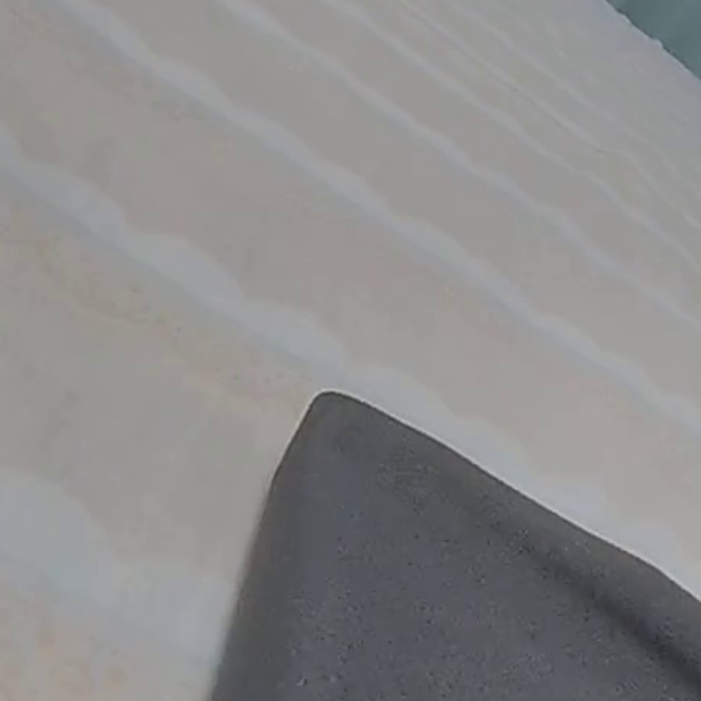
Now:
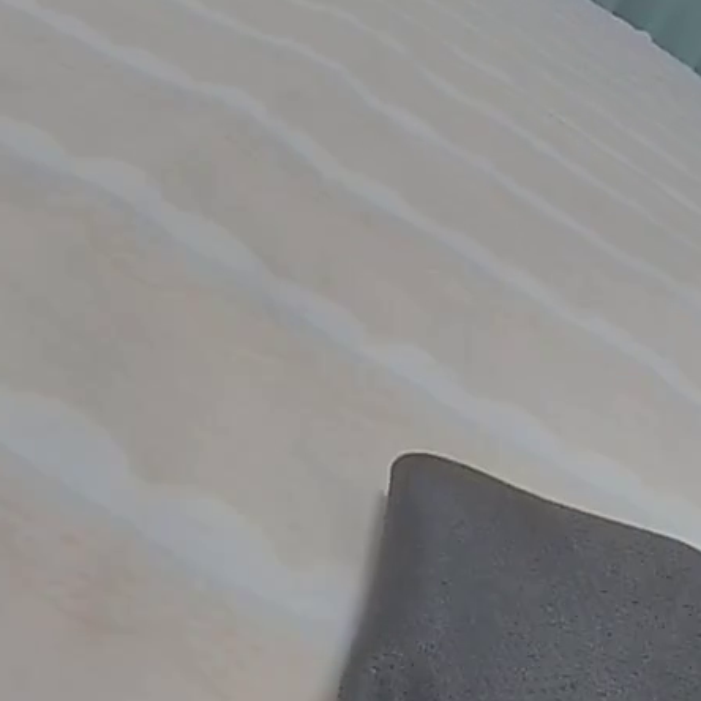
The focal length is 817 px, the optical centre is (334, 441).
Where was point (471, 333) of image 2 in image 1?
[265, 233]
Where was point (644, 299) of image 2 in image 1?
[495, 215]
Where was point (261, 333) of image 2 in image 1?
out of view
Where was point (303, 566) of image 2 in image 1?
out of view
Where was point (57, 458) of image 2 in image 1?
out of view
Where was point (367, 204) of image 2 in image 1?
[171, 91]
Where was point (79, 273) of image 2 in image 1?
out of view
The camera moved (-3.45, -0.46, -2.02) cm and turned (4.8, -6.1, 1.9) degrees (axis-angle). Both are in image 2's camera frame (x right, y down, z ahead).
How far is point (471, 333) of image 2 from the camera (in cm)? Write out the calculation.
Match in image 1: (265, 233)
Lens distortion: small
With the camera's turn undone = (265, 233) rotated by (-4.8, 6.1, -1.9) degrees = (347, 306)
Parallax in x = 347 - 471 = -124 px
Pixels from centre = 347 - 334 = 13 px
Depth = (focal length · move right - pixels from centre · move ahead) / parallax = (817 · (-3.45) - 13 · (-2.02)) / (-124) = (-2818.65 - (-26.26)) / (-124) = -2792.39 / (-124) = 22.5 cm
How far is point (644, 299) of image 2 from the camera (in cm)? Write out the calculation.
Match in image 1: (495, 215)
Lens distortion: too large to triangulate
Depth ≈ 30.2 cm
